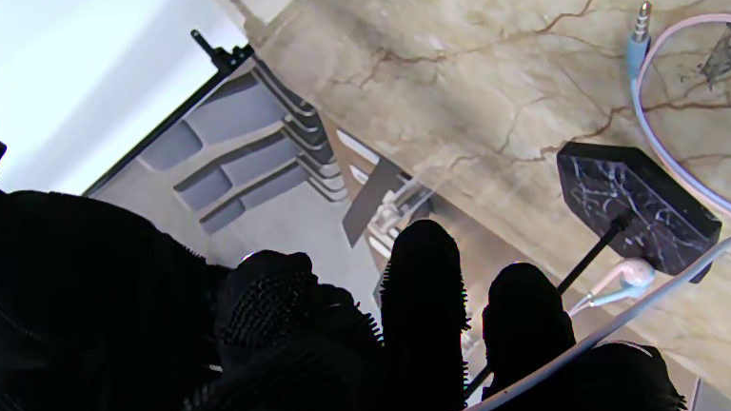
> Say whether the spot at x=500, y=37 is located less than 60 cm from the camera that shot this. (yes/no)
yes
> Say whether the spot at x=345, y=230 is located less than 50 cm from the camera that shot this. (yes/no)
no
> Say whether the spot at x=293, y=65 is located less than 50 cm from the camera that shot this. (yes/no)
no
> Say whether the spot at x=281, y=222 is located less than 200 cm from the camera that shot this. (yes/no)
yes
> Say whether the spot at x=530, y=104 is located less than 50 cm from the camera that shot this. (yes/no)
yes
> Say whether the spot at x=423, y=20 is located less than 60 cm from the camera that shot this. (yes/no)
yes
